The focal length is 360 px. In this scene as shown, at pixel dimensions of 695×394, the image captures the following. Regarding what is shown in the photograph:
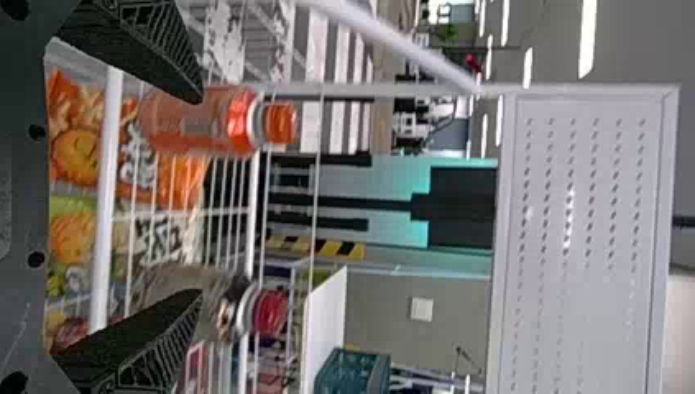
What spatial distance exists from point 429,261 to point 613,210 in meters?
1.737

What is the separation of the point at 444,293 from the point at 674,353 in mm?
1149

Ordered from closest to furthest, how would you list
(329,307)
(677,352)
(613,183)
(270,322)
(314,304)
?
(270,322), (613,183), (314,304), (329,307), (677,352)

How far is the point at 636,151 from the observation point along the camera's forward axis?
1.373ft

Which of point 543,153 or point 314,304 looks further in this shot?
point 314,304

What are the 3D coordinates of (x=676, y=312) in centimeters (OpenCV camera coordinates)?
(167.0, 58.9, 179.6)

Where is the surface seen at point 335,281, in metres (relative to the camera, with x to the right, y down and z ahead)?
(-0.048, 0.364, 1.531)

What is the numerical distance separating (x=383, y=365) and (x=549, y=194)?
1228mm

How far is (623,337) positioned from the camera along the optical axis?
1.391ft

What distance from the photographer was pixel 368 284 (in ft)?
7.155

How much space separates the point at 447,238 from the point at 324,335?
627 millimetres

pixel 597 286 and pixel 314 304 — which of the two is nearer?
pixel 597 286

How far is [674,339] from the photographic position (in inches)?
70.66

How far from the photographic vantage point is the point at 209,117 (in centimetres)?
28.8

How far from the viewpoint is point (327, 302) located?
141.4 cm

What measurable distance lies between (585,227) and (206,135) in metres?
0.438

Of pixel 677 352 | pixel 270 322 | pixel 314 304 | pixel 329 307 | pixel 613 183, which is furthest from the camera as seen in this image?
pixel 677 352

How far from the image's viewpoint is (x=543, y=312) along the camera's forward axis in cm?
44.2

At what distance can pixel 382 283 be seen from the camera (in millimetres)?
2161

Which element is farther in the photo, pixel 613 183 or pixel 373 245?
pixel 373 245

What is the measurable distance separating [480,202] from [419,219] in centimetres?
23.8

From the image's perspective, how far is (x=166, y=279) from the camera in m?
0.311

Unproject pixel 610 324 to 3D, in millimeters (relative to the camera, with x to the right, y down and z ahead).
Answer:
(318, 154, 427)
